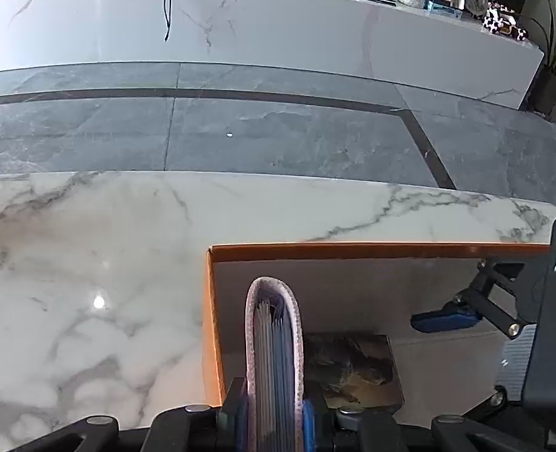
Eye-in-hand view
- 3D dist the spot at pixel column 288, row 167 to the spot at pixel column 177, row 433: 1.095 m
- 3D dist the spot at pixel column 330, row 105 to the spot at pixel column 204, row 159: 0.507 m
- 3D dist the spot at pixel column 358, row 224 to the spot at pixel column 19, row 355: 0.320 m
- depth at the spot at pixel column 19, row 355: 0.282 m
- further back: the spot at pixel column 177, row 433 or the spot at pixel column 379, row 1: the spot at pixel column 379, row 1
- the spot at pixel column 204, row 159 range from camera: 1.133 m
